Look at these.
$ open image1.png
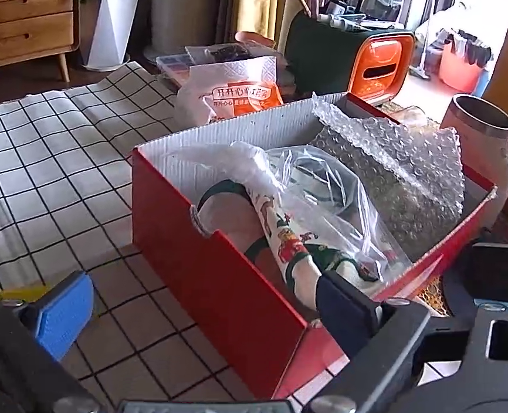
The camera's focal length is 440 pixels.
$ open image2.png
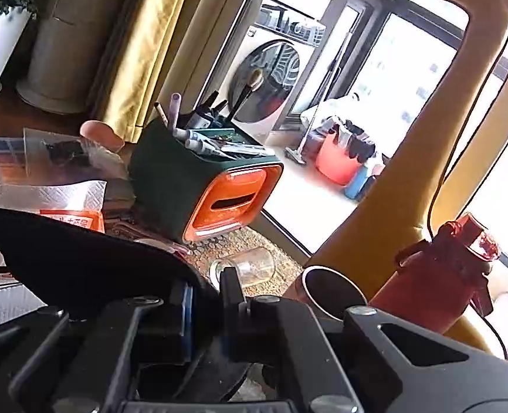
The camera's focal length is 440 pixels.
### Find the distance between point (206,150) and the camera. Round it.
~56 centimeters.

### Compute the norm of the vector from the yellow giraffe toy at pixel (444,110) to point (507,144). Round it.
~32 centimeters.

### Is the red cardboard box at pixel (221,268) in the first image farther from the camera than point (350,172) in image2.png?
No.

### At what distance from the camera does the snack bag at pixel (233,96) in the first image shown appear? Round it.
~52 centimeters.

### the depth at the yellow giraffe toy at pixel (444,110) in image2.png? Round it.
~98 centimeters.

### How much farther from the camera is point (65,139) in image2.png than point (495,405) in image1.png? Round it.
52 centimeters.

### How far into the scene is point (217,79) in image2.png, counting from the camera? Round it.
~185 centimeters.

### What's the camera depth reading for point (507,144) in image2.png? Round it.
~113 centimeters.

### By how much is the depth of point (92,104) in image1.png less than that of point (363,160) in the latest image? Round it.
207 centimeters.

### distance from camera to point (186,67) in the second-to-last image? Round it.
~64 centimeters.

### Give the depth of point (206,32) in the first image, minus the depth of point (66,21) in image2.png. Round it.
32 centimeters.

